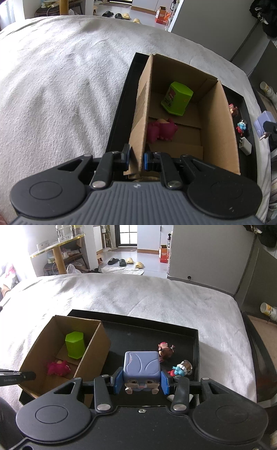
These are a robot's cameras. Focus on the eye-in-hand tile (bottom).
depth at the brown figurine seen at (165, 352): 312 millimeters
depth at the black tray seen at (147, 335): 376 millimeters
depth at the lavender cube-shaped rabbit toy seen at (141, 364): 132 millimeters
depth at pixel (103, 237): 2392 millimeters
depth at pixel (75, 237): 666 millimeters
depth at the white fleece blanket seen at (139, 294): 529 millimeters
